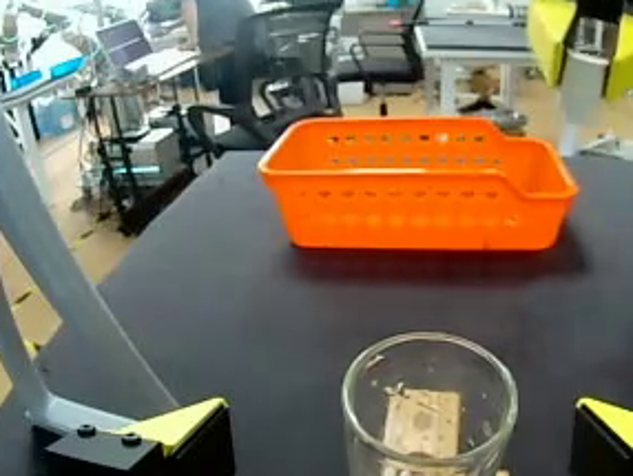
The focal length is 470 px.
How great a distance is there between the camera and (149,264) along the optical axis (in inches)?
19.04

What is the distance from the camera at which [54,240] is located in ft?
0.647

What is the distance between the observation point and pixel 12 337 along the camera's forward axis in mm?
259

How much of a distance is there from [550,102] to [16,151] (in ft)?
12.580

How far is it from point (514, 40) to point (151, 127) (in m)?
2.147

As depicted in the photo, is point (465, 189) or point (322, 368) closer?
point (322, 368)

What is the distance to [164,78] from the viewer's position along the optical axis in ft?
5.830

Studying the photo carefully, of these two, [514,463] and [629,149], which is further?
[629,149]

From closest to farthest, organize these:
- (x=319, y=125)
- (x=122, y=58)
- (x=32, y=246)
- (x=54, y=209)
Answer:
(x=32, y=246) < (x=319, y=125) < (x=122, y=58) < (x=54, y=209)

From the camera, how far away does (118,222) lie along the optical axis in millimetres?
2365

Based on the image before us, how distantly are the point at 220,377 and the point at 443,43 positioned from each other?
5.449ft

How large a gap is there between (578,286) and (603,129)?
3043 millimetres

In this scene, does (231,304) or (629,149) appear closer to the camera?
(231,304)

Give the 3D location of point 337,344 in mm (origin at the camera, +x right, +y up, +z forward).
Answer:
(15, -82, 355)

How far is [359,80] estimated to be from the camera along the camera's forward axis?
2377mm

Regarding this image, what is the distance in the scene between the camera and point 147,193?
2.392 metres

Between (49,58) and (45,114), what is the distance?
1660mm

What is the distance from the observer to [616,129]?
9.000ft

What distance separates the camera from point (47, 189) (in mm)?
2732

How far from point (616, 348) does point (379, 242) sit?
237 millimetres

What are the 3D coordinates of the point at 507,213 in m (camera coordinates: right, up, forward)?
(0.168, 0.022, 0.391)

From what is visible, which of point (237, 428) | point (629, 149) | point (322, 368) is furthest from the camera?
point (629, 149)

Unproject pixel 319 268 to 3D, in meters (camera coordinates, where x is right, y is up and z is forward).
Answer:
(0.003, -0.029, 0.438)
